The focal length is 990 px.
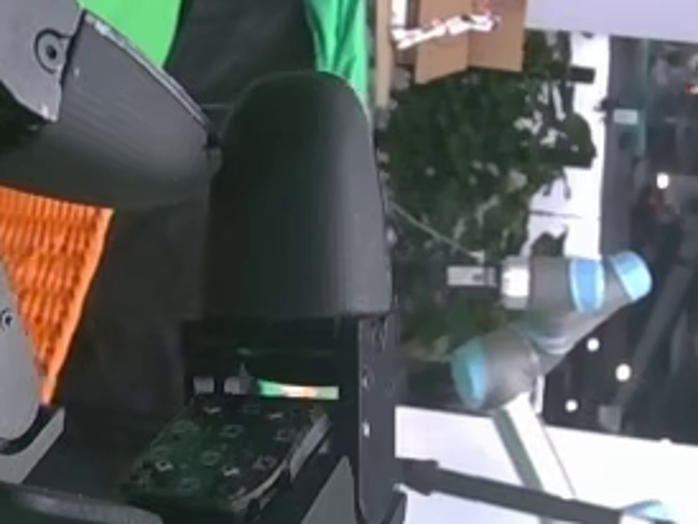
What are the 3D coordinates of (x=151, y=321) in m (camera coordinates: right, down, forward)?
(-0.221, 0.067, 1.089)

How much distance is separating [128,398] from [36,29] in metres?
0.96

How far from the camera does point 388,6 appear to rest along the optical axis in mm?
2181

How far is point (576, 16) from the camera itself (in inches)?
104.61

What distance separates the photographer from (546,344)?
160.7 cm

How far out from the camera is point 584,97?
4.74 m

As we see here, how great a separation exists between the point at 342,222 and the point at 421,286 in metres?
1.22

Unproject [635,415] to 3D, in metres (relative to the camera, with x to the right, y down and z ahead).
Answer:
(1.493, 0.816, 5.334)

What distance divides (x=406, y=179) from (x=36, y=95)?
4166 millimetres

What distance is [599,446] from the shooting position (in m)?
2.04

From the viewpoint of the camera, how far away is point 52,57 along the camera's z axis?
4.83 inches

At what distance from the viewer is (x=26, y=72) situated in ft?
0.39

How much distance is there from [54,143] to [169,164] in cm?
2.2

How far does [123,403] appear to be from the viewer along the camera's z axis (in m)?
1.04

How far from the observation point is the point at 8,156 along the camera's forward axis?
13.2cm

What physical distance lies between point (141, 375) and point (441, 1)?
147.7 cm

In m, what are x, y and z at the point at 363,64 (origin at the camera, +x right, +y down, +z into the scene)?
(0.016, -0.269, 1.391)

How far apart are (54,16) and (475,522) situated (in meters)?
1.88
